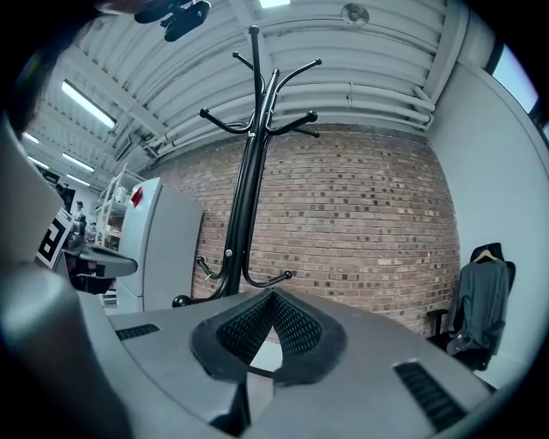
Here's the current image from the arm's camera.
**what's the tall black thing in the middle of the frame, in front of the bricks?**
a coat rack

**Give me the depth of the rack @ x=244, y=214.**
about 0.24 m

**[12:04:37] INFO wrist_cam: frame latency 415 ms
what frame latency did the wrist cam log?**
415 ms

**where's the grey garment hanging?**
It's on a hanger over the back of the black chair.

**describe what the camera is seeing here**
A fisheye view past a grey gripper of a room with a black coat stand, a brick wall, a white ceiling with pipes, and a chair with a grey garment on the right.

